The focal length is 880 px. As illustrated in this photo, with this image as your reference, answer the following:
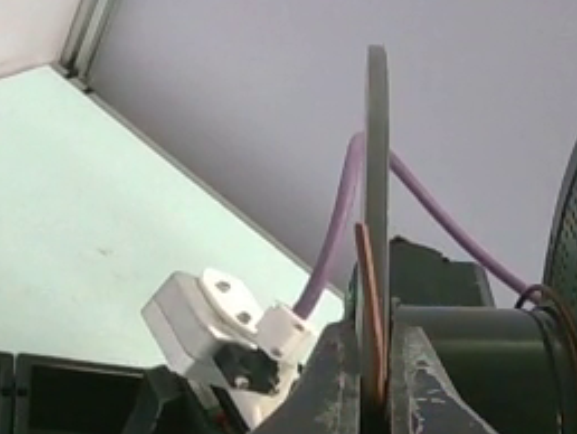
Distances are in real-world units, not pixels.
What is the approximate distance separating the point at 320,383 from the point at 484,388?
89 millimetres

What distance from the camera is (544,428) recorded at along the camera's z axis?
18.2cm

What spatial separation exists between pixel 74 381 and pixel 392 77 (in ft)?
1.492

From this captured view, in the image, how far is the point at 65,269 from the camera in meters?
0.823

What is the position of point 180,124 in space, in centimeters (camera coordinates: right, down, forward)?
(-12.6, -11.0, 106.8)

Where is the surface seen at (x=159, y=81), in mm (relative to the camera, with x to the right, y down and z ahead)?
(-149, -159, 1061)

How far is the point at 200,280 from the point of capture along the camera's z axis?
14.48 inches

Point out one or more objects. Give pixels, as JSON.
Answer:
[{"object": "cable", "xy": [573, 365]}]

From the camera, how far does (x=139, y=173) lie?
970 mm

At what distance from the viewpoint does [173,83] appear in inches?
41.45

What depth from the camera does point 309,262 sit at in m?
1.044

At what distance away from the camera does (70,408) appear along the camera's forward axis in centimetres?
67.1

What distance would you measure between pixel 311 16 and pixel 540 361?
78.1 cm

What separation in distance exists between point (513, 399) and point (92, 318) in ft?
2.120

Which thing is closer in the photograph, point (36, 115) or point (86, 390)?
point (86, 390)

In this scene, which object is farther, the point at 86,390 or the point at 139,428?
the point at 86,390

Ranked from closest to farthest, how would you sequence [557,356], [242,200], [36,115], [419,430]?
1. [419,430]
2. [557,356]
3. [36,115]
4. [242,200]

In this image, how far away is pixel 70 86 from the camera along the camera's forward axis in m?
1.035
